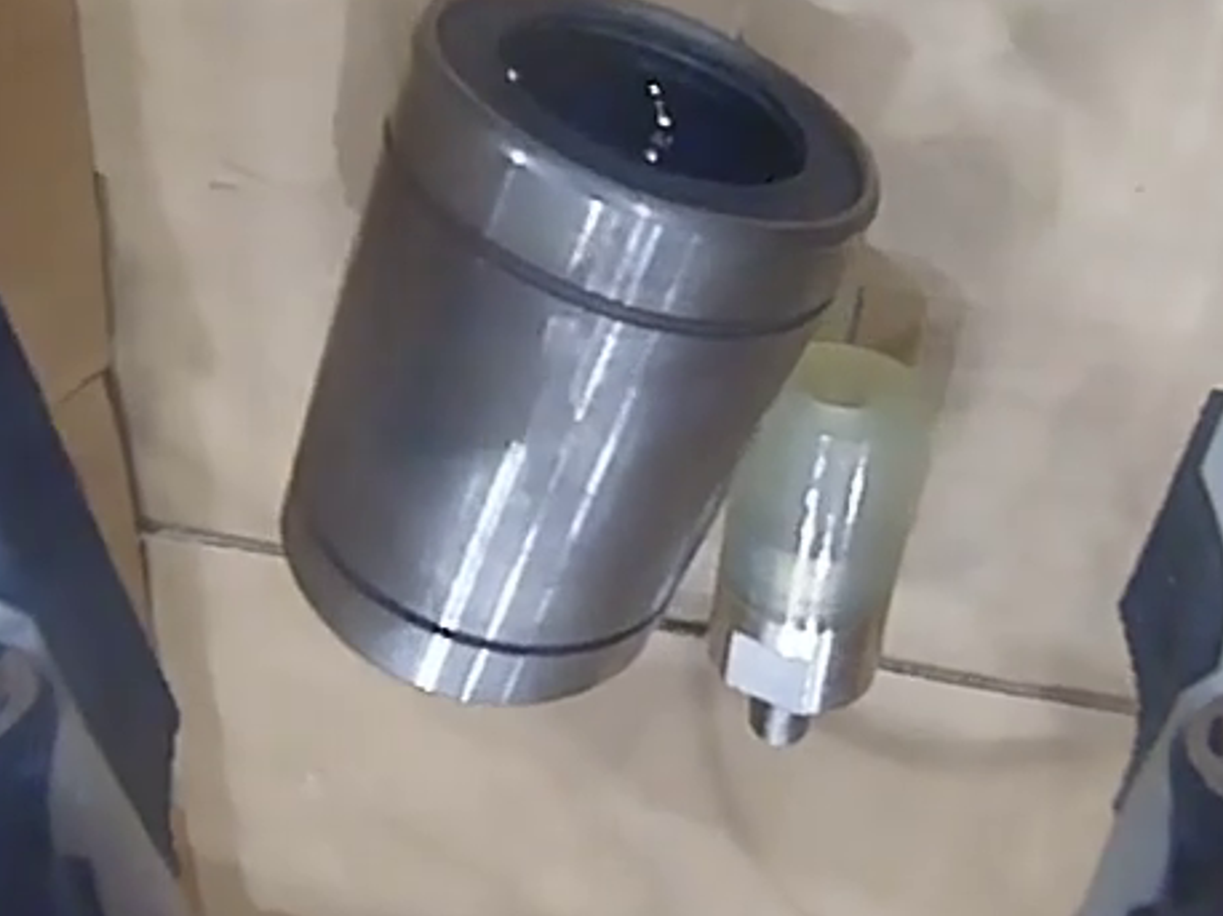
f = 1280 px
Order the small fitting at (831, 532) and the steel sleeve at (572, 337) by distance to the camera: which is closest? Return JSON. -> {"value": "steel sleeve"}
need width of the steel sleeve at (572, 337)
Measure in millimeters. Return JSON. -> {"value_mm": 46}
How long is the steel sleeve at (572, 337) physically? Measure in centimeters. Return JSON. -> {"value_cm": 8.2}
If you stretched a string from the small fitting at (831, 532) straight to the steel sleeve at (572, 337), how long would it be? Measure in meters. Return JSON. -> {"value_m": 0.060}
